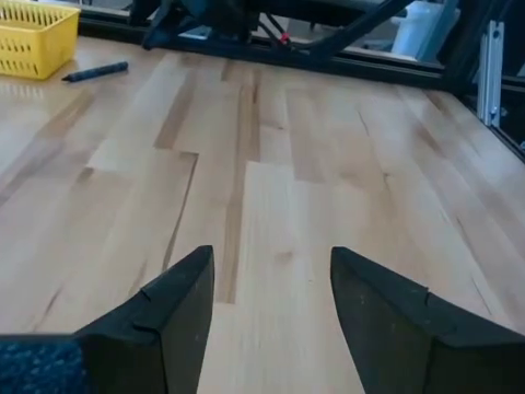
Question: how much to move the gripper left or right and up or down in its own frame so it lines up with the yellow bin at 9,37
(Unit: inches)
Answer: 9.8 to the left, 3.5 up

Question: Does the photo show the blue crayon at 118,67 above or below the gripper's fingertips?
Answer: above

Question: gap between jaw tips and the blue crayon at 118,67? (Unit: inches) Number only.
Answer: 16.3

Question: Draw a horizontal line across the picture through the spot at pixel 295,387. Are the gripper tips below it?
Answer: no

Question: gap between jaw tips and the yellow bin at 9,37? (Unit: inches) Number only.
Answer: 15.6

